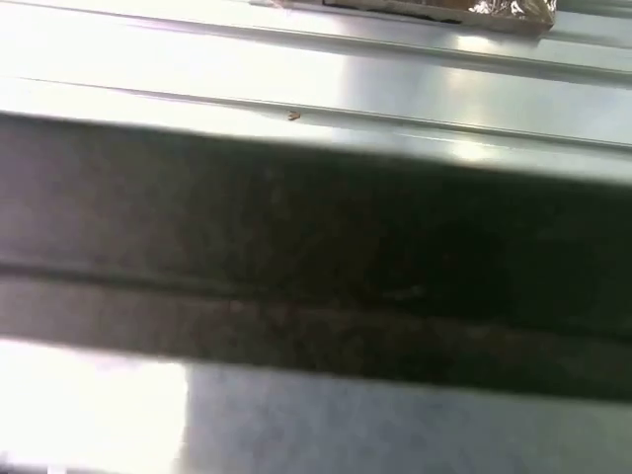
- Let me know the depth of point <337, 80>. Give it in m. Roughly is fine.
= 0.20
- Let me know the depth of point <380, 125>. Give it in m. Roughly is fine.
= 0.20
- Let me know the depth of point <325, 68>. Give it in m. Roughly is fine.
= 0.20
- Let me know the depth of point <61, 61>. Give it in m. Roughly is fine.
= 0.20
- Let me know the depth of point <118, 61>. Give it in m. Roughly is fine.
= 0.20
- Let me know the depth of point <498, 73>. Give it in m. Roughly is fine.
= 0.21
